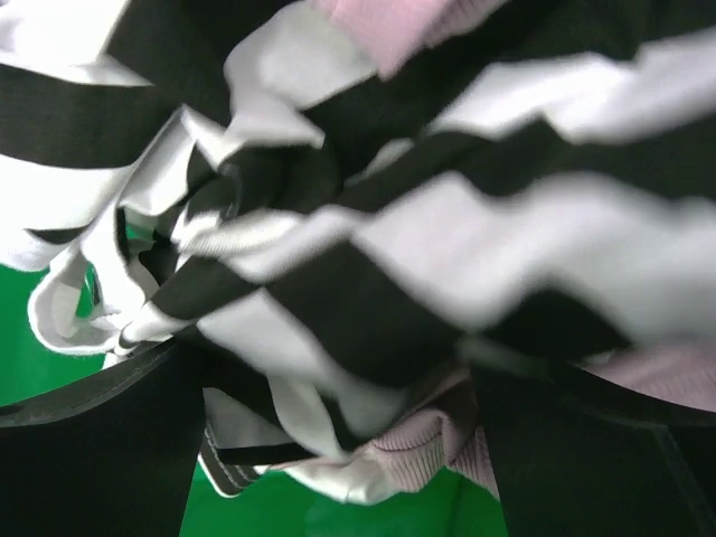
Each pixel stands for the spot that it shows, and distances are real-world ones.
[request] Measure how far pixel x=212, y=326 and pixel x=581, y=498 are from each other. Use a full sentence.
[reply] The real-world distance between pixel x=212, y=326 and pixel x=581, y=498 is approximately 7.9 cm.
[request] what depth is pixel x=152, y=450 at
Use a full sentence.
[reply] The estimated depth of pixel x=152, y=450 from the camera is 9.9 cm.
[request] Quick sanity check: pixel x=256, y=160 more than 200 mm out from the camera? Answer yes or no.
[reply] No.
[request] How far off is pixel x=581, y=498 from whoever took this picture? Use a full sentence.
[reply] The camera is separated from pixel x=581, y=498 by 7.3 cm.
